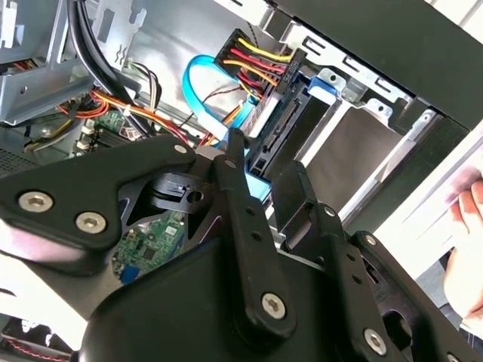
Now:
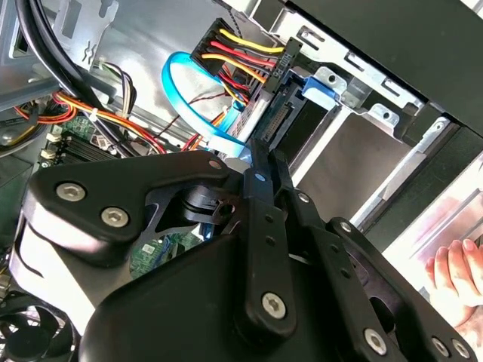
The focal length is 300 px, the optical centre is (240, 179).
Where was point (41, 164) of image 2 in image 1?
[76, 154]
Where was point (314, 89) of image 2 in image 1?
[318, 87]
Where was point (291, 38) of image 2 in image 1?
[298, 49]
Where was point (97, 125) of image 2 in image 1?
[129, 119]
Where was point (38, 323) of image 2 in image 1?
hidden
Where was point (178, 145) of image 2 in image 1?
[197, 136]
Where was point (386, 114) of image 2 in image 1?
[381, 107]
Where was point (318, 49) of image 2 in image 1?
[320, 54]
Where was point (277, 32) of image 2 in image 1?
[286, 41]
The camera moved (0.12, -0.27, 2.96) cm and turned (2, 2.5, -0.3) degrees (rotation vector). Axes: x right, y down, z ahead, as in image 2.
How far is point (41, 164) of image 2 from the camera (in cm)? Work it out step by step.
Same point in image 1: (76, 154)
Lens distortion: small
Corrected for the turn = (76, 154) rotated by (-2, -2.5, 0.3) degrees = (59, 163)
Disparity in x = 59 - 41 = 18 px
Pixels from centre = 59 - 240 = -181 px
Depth = (focal length * move right - pixels from centre * move ahead) / disparity = (300 * 0.12 - (-181) * 2.96) / 18 = (36 - (-535.76)) / 18 = 571.76 / 18 = 31.8 cm
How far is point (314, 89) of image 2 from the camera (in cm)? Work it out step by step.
Same point in image 1: (318, 87)
Lens distortion: small
Corrected for the turn = (318, 87) rotated by (-2, -2.5, 0.3) degrees = (304, 100)
Disparity in y = 100 - 89 = 11 px
Pixels from centre = 100 - 179 = -79 px
Depth = (focal length * move down - pixels from centre * move ahead) / disparity = (300 * (-0.27) - (-79) * 2.96) / 11 = (-81 - (-233.84)) / 11 = 152.84 / 11 = 13.9 cm
